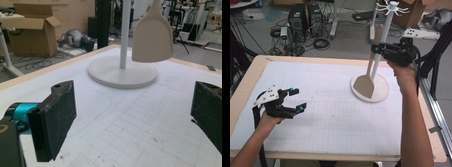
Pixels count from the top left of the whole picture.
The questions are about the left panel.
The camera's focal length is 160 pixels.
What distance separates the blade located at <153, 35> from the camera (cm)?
around 30.1 centimeters
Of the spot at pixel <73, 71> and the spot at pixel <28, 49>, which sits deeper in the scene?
the spot at pixel <28, 49>
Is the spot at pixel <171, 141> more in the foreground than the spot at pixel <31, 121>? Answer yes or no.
no
